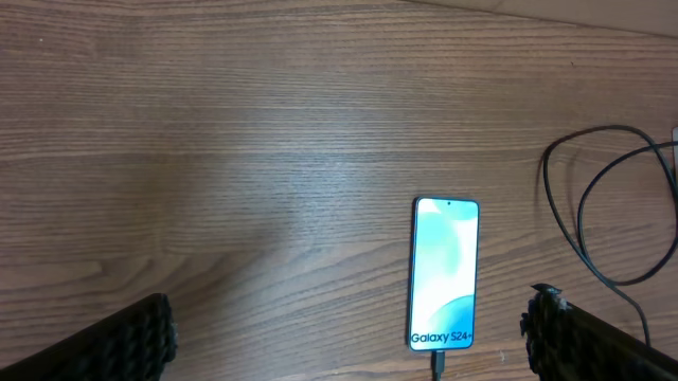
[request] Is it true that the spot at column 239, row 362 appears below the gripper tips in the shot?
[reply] Yes.
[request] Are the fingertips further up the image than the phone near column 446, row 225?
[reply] No.
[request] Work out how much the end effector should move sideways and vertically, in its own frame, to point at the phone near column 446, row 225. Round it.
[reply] 4in right / 5in down.
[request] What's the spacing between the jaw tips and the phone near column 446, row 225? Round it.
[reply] 11in.
